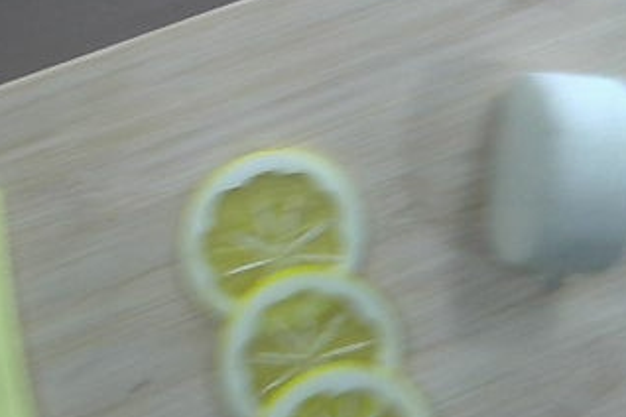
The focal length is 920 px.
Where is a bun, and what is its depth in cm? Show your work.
Pixel: (569, 170)
Edge pixels: (571, 73), (571, 274)
Apparent span = 274 − 73 = 201 px
True span ≈ 6.3 cm
Distance from the camera = focal length × true span ÷ apparent span = 920 × 6.3 ÷ 201 = 28.8 cm
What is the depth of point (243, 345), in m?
0.302
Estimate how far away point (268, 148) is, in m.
0.306
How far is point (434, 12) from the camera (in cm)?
31.1
